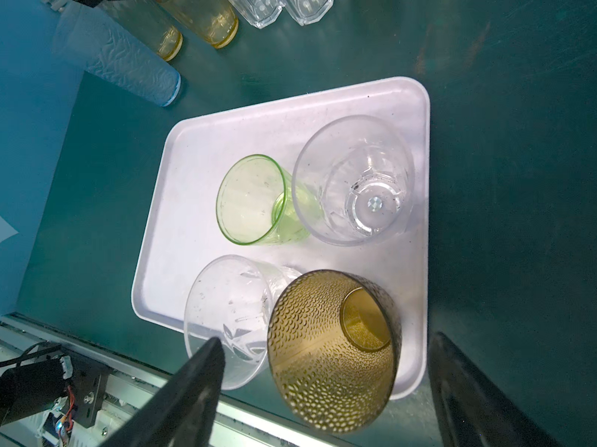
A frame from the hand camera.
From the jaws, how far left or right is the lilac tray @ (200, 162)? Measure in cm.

Something like 17.2 cm left.

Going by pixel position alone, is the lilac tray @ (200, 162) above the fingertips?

Yes.

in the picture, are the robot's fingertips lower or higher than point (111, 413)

In the picture, the robot's fingertips appear higher than point (111, 413).

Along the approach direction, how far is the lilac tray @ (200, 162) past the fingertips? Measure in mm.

The lilac tray @ (200, 162) is 294 mm ahead.

